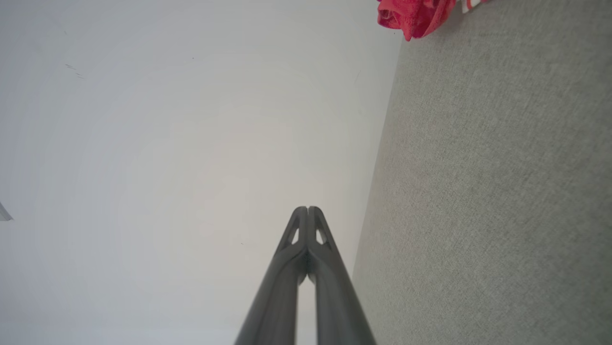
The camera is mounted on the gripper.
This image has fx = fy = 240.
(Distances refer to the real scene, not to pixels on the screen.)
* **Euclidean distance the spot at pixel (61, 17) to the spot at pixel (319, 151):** 0.519 metres
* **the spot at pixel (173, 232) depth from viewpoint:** 0.548 metres
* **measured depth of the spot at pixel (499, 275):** 0.141 metres
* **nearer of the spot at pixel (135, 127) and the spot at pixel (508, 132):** The spot at pixel (508, 132)
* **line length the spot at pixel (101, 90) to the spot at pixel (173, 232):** 0.316 metres
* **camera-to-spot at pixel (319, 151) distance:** 0.528 metres
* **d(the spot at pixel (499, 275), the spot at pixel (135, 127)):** 0.574 metres
